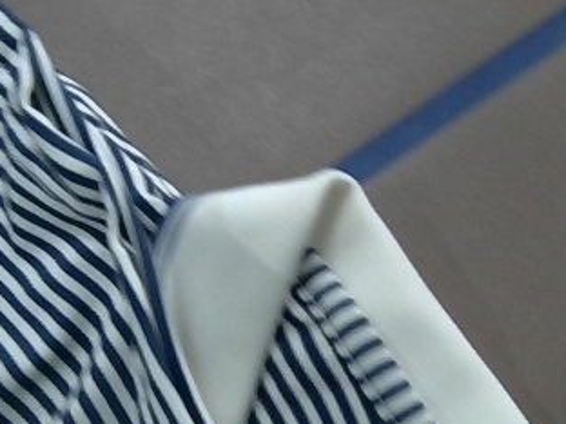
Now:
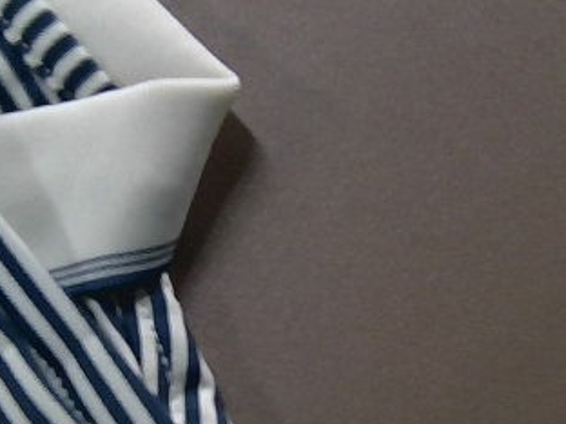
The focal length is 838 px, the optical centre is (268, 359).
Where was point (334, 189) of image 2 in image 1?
out of view
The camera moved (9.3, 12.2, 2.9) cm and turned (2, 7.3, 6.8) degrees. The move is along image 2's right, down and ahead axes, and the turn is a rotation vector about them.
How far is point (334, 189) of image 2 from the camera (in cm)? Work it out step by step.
Same point in image 1: out of view, so can't triangulate
Depth ≈ 17.6 cm
